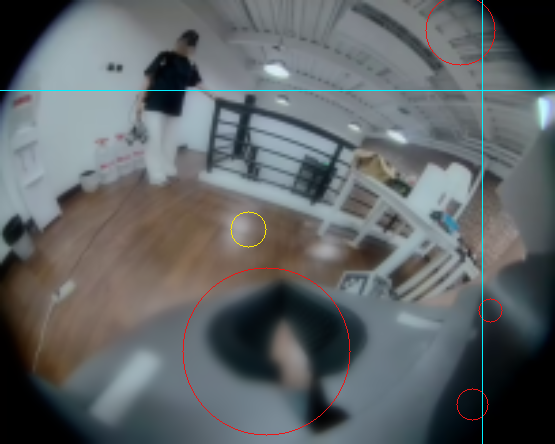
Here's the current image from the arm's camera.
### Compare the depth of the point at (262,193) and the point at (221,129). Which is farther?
point at (221,129)

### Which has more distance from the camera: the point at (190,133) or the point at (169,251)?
point at (190,133)

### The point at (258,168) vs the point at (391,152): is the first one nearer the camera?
no

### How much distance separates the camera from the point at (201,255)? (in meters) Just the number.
0.78

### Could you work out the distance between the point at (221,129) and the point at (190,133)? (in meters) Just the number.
1.95

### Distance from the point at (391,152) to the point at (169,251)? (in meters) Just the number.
6.16

